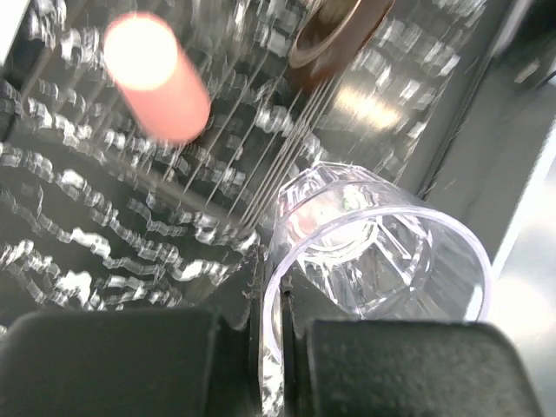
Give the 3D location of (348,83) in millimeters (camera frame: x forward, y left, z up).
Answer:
(451, -93, 171)

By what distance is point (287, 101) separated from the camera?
0.444 metres

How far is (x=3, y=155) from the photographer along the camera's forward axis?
418 mm

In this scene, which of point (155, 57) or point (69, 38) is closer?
point (155, 57)

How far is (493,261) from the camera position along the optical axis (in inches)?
17.17

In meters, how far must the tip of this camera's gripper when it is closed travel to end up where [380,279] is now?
0.050

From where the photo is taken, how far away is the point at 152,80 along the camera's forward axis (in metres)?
0.281

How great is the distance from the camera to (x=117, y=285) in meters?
0.411

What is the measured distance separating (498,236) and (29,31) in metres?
0.664

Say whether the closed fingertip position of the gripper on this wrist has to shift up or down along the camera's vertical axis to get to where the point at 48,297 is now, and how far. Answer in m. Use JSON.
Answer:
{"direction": "down", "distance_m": 0.084}

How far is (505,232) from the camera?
440 mm

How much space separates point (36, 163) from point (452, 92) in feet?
1.812

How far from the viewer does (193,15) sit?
0.448m

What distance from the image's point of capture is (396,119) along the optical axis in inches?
17.75

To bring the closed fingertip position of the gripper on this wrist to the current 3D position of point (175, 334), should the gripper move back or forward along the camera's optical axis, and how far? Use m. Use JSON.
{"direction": "back", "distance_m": 0.110}

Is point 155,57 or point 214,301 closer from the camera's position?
point 214,301

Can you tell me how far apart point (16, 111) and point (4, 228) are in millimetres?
147

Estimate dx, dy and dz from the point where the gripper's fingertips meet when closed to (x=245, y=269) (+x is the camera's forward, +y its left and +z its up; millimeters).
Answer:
(-35, 9, 0)

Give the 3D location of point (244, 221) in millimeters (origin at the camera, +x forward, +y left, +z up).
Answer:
(427, 44, -13)

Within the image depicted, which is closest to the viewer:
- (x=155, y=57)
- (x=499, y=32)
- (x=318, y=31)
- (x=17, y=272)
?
(x=155, y=57)

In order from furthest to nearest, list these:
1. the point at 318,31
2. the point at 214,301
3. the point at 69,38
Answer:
the point at 69,38, the point at 318,31, the point at 214,301

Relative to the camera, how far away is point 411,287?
144 mm

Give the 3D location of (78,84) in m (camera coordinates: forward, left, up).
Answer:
(0.431, 0.258, 0.163)

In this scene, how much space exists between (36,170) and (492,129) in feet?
1.952

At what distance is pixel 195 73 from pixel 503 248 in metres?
0.462

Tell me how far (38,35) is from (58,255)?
286 mm
